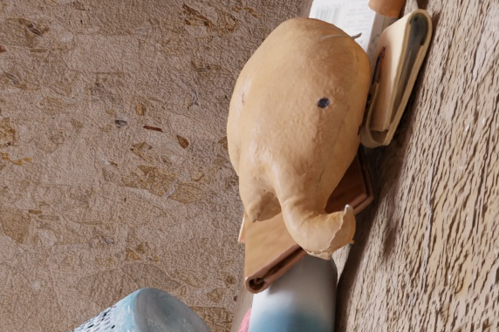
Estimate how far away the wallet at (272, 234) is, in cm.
58.5
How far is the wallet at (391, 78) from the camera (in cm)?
53.7
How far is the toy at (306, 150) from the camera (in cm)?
54.2
